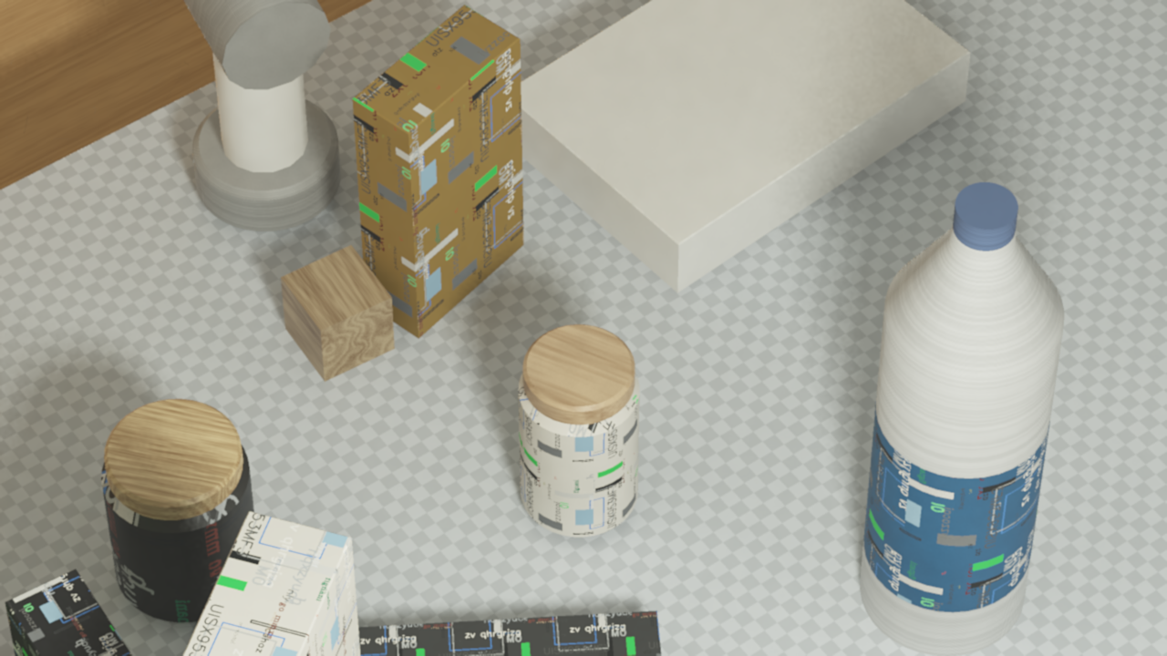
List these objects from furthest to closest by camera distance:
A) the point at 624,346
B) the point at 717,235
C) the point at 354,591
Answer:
the point at 717,235 > the point at 624,346 > the point at 354,591

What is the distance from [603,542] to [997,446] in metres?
0.27

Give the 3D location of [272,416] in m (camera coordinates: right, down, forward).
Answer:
(-0.172, 0.049, 2.248)

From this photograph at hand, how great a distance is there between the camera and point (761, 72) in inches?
92.65

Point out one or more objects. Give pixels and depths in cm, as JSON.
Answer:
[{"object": "cube", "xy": [337, 312], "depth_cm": 223.7}, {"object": "jar", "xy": [579, 431], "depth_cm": 212.0}]

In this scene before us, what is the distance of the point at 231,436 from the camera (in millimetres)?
2106

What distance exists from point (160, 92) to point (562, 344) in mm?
665

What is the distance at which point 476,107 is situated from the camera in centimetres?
219.5

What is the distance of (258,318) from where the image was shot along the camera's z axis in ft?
7.52

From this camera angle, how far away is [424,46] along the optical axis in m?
2.19

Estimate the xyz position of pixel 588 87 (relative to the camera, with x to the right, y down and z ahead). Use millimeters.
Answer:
(3, -138, 2346)

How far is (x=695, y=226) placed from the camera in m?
2.28

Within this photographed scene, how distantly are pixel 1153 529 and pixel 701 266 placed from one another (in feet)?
0.98

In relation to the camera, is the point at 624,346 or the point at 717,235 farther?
the point at 717,235

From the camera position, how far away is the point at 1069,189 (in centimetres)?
235.4

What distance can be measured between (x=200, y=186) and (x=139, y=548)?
11.70 inches

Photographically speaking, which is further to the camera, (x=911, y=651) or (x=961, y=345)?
(x=911, y=651)

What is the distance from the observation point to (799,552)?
86.18 inches
